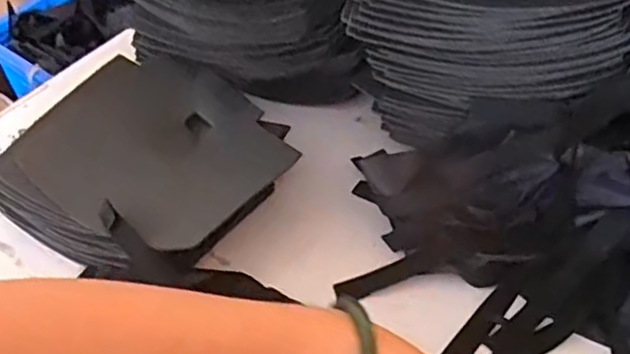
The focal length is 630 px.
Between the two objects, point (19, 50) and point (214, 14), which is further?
point (19, 50)

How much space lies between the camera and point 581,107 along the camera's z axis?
0.53 m

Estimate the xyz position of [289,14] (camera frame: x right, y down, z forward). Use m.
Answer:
(-0.024, -0.155, 0.607)

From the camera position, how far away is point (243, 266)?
57.1cm

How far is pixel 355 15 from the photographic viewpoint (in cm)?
53.3

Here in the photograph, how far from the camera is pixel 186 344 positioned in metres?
0.27

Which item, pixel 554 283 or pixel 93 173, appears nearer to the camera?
pixel 554 283

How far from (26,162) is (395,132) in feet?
1.18

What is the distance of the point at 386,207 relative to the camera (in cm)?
58.4

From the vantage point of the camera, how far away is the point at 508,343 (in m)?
0.51

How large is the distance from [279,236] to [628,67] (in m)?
0.34

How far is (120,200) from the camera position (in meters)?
0.58

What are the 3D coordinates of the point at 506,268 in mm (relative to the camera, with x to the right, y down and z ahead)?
(164, 78, 538)

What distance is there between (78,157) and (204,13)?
184mm

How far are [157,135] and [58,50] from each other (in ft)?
1.70

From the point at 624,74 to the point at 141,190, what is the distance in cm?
43.2

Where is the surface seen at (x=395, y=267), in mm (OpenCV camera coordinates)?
(71, 80, 556)

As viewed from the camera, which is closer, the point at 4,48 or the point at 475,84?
the point at 475,84

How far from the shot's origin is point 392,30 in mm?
541

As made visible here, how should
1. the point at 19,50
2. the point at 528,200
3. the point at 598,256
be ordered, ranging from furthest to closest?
the point at 19,50
the point at 528,200
the point at 598,256

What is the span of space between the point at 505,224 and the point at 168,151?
324 millimetres

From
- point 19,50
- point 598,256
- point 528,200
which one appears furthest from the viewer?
point 19,50

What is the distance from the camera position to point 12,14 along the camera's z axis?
3.422ft
